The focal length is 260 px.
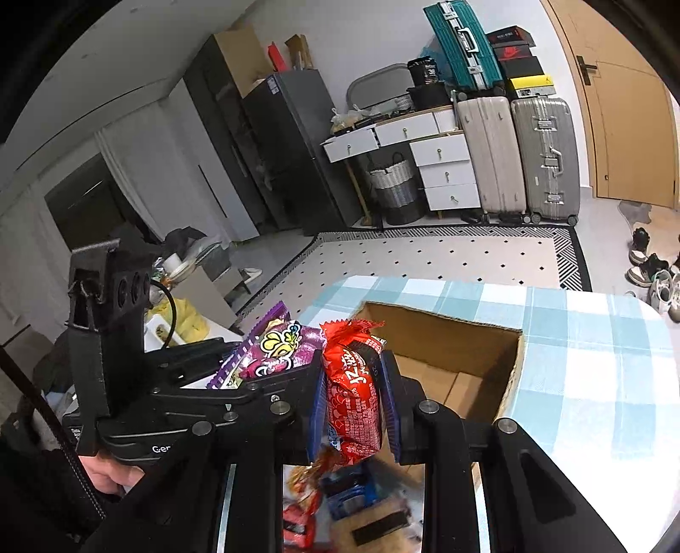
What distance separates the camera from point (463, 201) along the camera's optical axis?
1.77 m

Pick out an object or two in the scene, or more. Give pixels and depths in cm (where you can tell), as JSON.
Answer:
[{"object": "box", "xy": [510, 374]}, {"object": "red pack", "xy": [350, 395], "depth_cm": 10.3}, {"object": "purple bag", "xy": [272, 349]}]

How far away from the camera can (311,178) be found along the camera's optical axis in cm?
206.7

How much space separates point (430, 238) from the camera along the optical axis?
5.772 ft

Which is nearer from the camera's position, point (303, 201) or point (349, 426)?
point (349, 426)

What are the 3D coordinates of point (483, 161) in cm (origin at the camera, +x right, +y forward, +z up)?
(91.7, 148.6, 92.8)

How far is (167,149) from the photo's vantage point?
2.34 metres

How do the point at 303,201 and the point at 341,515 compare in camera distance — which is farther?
the point at 303,201

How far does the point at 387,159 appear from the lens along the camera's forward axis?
195.5cm

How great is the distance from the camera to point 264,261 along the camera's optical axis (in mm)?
2507

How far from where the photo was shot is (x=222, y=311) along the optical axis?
1.39 m

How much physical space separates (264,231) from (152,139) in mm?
2077

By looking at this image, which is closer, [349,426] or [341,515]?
[349,426]

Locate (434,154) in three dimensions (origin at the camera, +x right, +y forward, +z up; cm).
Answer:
(59.3, 163.1, 101.1)

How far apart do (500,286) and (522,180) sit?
5.061 feet

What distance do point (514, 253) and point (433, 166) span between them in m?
0.87

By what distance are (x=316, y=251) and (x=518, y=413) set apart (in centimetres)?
211.8

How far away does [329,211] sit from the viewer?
226.2 centimetres
